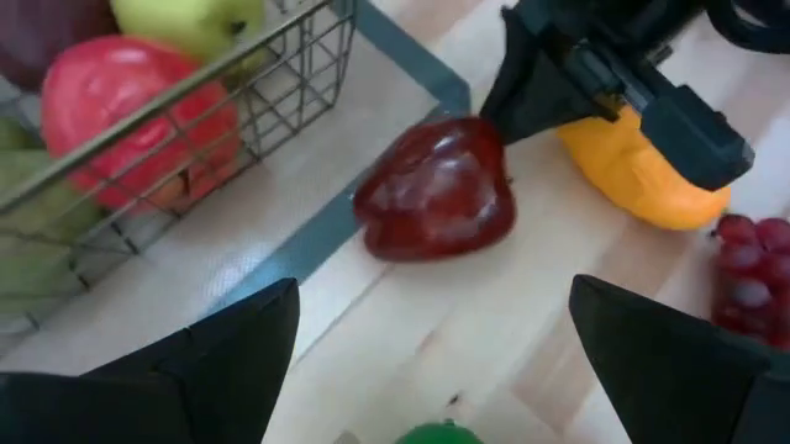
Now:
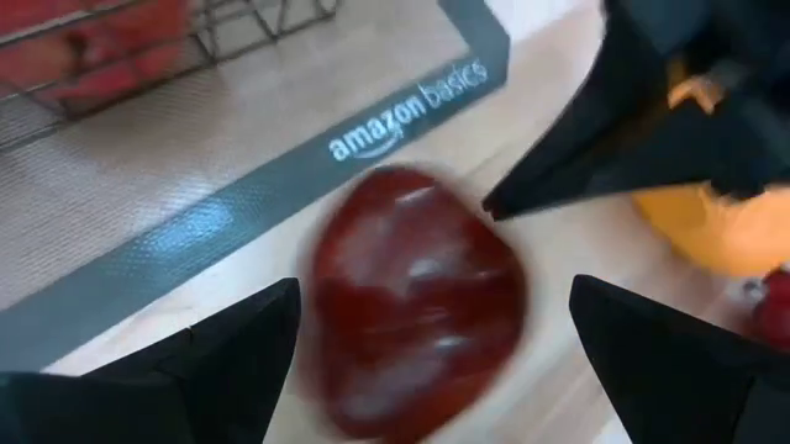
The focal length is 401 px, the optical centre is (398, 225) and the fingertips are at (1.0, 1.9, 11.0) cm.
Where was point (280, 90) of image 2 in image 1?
[307, 167]
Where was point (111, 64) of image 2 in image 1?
[201, 178]
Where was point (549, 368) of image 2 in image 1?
[543, 341]
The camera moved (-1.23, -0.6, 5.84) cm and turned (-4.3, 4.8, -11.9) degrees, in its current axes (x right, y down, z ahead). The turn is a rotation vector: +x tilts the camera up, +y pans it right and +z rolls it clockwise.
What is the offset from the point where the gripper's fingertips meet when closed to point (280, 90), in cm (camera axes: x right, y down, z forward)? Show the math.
In image 1: (307, 167)
Lens distortion: small
Without the rotation = (307, 167) rotated by (4.3, -4.8, 11.9) degrees = (287, 113)
Disparity in y = 113 − 90 = 23 px
Pixels from centre = 113 − 225 = -112 px
Depth = (focal length × move down − pixels from centre × move ahead) ÷ disparity = (401 × (-0.6) − (-112) × 5.84) ÷ 23 = (-240.6 − (-654.08)) ÷ 23 = 413.48 ÷ 23 = 18.0 cm
Right of the camera = (x − centre x) × depth ÷ focal length = (280 − 398) × 18.0 ÷ 401 = -5.3 cm
Down from the camera = (y − centre y) × depth ÷ focal length = (90 − 225) × 18.0 ÷ 401 = -6.1 cm
From the fingertips = (right, down, depth) − fingertips = (-5.3, -6.1, 18.0) − (1.0, 1.9, 11.0) = (-6.3, -8.0, 7.0) cm
Between the fingers? no
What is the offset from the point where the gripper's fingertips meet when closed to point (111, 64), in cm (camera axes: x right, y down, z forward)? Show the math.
In image 1: (201, 178)
Lens distortion: small
Without the rotation = (201, 178) rotated by (4.3, -4.8, 11.9) degrees = (172, 99)
Disparity in x = 172 − 111 = 61 px
Pixels from centre = 172 − 398 = -226 px
Depth = (focal length × move right − pixels from centre × move ahead) ÷ disparity = (401 × (-1.23) − (-226) × 5.84) ÷ 61 = (-493.23 − (-1319.84)) ÷ 61 = 826.61 ÷ 61 = 13.6 cm
Right of the camera ≈ -9.9 cm
Down from the camera ≈ -5.5 cm
From the fingertips = (right, down, depth) − fingertips = (-9.9, -5.5, 13.6) − (1.0, 1.9, 11.0) = (-10.9, -7.4, 2.6) cm
Between the fingers? no
